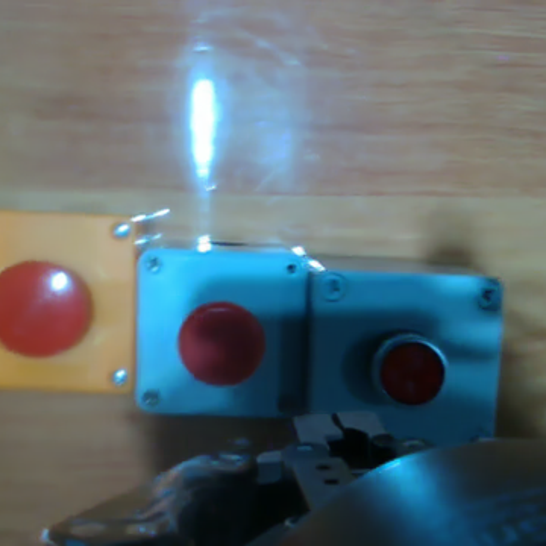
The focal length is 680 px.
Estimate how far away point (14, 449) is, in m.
0.370
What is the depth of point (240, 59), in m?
0.345
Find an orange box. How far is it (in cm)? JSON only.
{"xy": [79, 241], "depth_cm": 29.1}
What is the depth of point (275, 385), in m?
0.290
